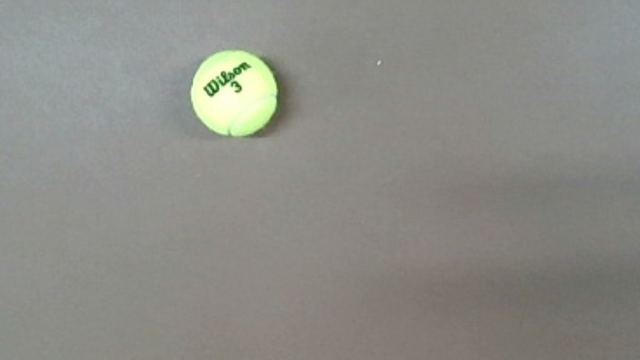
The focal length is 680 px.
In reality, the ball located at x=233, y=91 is 3 inches wide.
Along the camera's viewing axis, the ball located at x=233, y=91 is 20 inches out.
